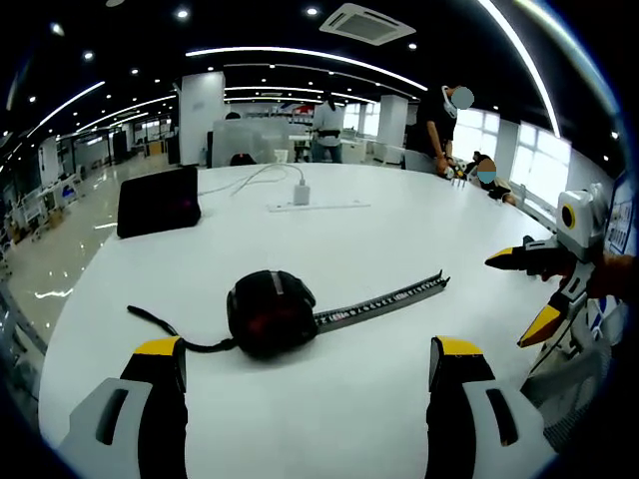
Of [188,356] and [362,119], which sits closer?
[188,356]

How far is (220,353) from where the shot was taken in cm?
19.8

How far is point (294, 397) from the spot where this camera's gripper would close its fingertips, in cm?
11.0

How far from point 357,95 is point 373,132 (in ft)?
4.59

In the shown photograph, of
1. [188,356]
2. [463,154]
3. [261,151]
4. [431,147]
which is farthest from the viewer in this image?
[463,154]

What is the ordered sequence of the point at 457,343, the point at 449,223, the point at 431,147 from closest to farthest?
the point at 457,343
the point at 449,223
the point at 431,147

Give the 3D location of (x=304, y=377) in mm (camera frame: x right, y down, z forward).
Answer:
(-10, 140, 189)

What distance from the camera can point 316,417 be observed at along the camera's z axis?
151 mm

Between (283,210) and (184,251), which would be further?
(283,210)

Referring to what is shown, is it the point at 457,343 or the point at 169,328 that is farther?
the point at 169,328

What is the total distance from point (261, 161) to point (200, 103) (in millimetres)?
4541

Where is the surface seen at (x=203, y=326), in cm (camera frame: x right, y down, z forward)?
(-13.8, 10.3, 22.3)

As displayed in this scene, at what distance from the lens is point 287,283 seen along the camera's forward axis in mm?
186

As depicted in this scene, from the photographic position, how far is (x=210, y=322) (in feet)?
0.76

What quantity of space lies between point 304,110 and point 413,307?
21.736 feet

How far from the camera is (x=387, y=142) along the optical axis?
19.108 ft

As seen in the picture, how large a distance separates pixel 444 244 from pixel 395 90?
6592 millimetres

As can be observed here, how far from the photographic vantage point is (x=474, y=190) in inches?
48.53

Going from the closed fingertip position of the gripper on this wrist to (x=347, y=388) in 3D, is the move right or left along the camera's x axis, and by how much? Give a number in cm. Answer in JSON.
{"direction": "right", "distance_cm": 3.2}

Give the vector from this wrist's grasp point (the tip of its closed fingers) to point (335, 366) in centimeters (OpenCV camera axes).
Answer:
(2.0, 7.5, 8.6)

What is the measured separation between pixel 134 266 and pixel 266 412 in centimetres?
34.7

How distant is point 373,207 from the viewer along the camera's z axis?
60.4 cm

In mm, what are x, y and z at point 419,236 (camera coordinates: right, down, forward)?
(260, -20, 473)

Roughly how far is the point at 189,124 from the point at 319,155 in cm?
346.2

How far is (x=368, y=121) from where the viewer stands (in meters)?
5.88

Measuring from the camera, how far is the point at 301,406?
161 millimetres

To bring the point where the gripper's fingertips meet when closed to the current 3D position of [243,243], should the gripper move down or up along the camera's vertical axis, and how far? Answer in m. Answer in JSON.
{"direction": "up", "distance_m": 0.059}
